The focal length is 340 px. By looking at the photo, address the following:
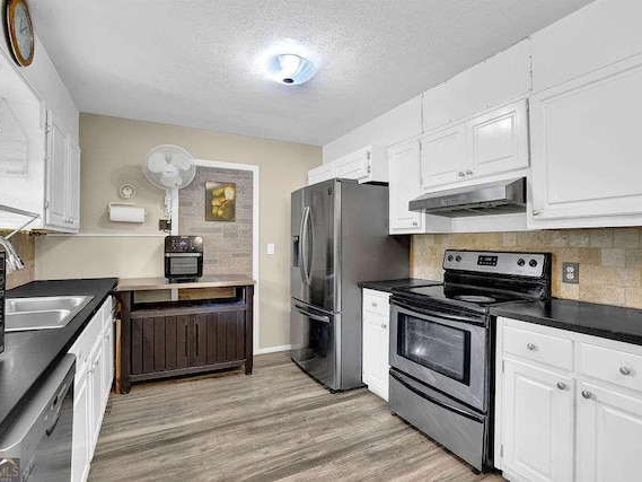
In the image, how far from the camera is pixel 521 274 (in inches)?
85.6

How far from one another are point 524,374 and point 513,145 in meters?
1.23

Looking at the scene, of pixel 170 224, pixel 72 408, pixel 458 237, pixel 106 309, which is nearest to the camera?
pixel 72 408

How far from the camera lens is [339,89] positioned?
2.72 metres

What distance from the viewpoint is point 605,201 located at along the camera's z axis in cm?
163

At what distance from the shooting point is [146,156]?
9.55 ft

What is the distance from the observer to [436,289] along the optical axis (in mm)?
2455

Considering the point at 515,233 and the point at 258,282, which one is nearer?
the point at 515,233

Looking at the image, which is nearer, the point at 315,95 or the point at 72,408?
the point at 72,408

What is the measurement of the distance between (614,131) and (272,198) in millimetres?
2946

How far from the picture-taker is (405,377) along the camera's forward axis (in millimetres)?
2340

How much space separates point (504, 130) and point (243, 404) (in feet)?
8.38

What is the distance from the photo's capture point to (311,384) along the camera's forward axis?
296 cm

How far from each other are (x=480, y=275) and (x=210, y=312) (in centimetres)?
218

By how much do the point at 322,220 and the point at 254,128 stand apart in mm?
1330

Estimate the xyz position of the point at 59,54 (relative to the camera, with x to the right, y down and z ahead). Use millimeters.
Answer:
(-1665, -1182, 2123)

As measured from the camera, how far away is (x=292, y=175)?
400cm

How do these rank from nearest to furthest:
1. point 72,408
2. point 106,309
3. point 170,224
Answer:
point 72,408
point 106,309
point 170,224

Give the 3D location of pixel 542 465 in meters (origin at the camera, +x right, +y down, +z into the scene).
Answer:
(1.00, 1.02, 1.60)

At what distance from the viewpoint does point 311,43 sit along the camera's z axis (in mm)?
2081

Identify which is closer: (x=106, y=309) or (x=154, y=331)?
(x=106, y=309)

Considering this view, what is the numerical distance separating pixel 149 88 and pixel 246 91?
2.45ft

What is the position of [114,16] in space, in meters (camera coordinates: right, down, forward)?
(-1.11, -1.21, 1.81)
